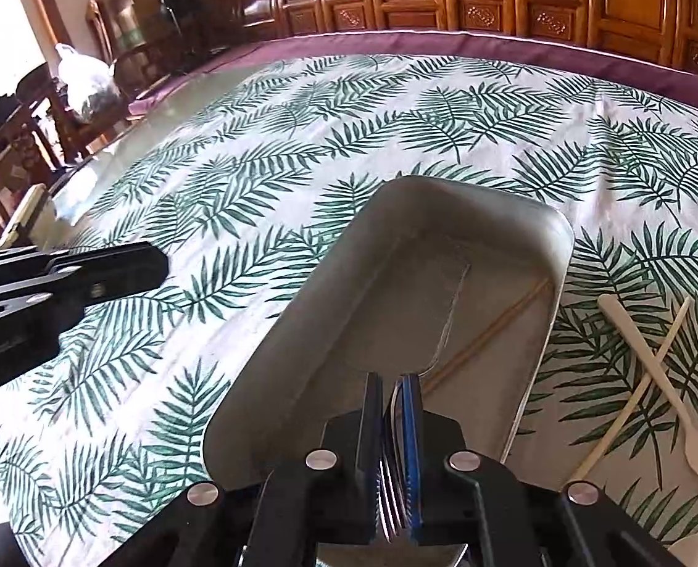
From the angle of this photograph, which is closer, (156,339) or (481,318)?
(481,318)

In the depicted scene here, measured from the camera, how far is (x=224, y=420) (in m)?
0.163

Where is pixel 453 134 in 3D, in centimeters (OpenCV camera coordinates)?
(10.3, -15.1, 35.2)

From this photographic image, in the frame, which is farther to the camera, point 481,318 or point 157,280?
point 481,318

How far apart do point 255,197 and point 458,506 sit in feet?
1.102

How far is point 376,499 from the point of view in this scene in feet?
0.229

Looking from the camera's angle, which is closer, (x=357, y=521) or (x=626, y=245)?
(x=357, y=521)

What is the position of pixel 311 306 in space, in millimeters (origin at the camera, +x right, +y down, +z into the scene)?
(-20, 12, 202)

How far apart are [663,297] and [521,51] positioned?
2.827 ft

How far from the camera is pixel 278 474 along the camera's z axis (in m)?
0.074

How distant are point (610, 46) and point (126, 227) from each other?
1.209 metres

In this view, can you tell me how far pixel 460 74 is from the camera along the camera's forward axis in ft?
1.489

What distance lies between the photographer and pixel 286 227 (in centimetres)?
31.5

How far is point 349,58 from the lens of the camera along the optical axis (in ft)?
1.895

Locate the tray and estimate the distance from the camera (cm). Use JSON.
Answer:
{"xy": [295, 321], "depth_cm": 19.4}

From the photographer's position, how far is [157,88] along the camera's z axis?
125.0 centimetres

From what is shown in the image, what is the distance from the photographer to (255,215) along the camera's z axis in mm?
337

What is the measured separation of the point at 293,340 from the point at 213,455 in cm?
7.2
